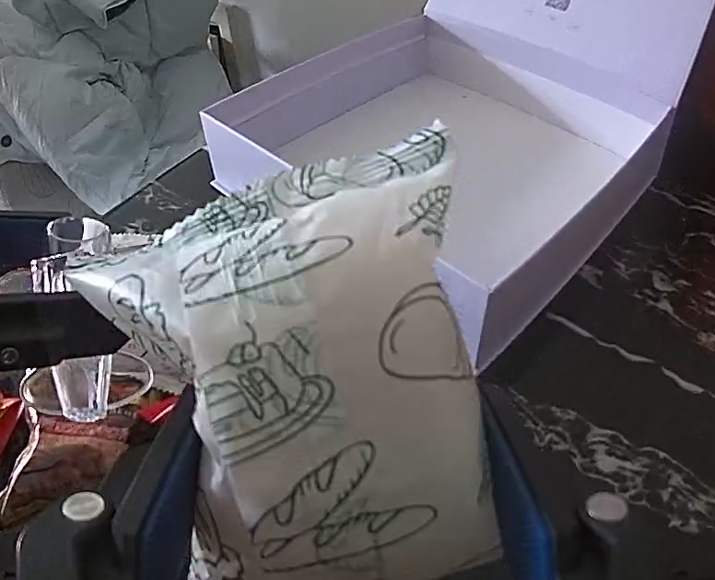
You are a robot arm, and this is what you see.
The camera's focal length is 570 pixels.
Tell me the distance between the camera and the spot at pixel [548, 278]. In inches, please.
10.7 inches.
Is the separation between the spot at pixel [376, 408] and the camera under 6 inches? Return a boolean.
True
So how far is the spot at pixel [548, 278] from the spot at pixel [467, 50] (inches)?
9.5 inches.
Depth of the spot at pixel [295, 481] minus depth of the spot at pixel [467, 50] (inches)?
-13.2 inches.
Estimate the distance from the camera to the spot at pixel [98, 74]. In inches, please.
28.1 inches.
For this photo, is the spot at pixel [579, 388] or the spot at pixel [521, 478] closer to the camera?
The spot at pixel [521, 478].
